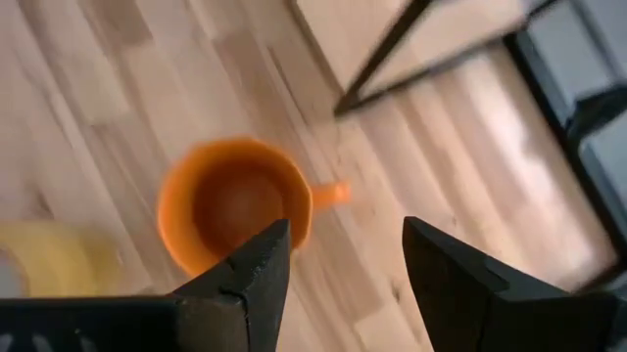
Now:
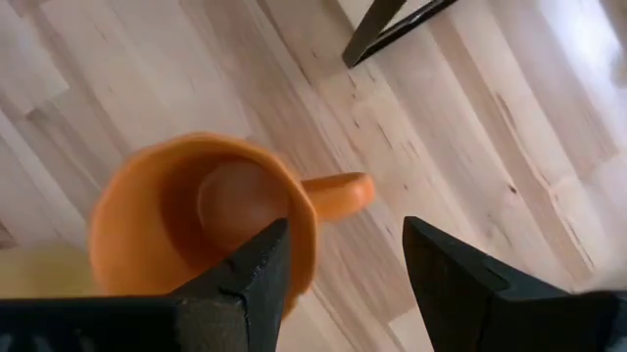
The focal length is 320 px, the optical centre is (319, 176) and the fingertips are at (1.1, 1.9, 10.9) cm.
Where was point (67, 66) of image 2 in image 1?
[131, 94]
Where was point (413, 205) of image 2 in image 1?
[379, 228]
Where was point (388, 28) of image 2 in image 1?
[366, 94]
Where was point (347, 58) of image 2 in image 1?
[336, 112]
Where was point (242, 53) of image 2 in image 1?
[261, 100]
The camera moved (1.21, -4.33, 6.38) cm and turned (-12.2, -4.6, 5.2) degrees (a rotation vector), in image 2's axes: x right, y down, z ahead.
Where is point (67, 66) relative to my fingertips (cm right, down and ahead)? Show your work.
Match in image 1: (131, 94)
Lens distortion: small
Corrected for the turn = (131, 94) rotated by (12.2, 4.6, -5.2) degrees = (142, 39)
Shift in x = 142 − 67 = 75 px
Pixels from centre = 142 − 319 = -177 px
Depth = (focal length × move right − pixels from centre × move ahead) / shift = (320 × 1.21 − (-177) × 6.38) / 75 = (387.2 − (-1129.26)) / 75 = 1516.46 / 75 = 20.2 cm
Right of the camera ≈ -16.2 cm
Down from the camera ≈ -7.1 cm
From the fingertips = (right, down, depth) − fingertips = (-16.2, -7.1, 20.2) − (1.1, 1.9, 10.9) = (-17.3, -9.0, 9.3) cm
Between the fingers? no
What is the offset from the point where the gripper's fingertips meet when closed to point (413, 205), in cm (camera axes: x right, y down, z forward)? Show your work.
Match in image 1: (379, 228)
Lens distortion: small
Corrected for the turn = (379, 228) rotated by (12.2, 4.6, -5.2) degrees = (407, 153)
Shift in y = 153 − 205 = -52 px
Pixels from centre = 153 − 176 = -23 px
Depth = (focal length × move down − pixels from centre × move ahead) / shift = (320 × (-4.33) − (-23) × 6.38) / (-52) = (-1385.6 − (-146.74)) / (-52) = -1238.86 / (-52) = 23.8 cm
Right of the camera = (x − centre x) × depth / focal length = (413 − 319) × 23.8 / 320 = 7.0 cm
Down from the camera = (y − centre y) × depth / focal length = (205 − 176) × 23.8 / 320 = 2.2 cm
From the fingertips = (right, down, depth) − fingertips = (7.0, 2.2, 23.8) − (1.1, 1.9, 10.9) = (5.9, 0.3, 12.9) cm
Between the fingers? no
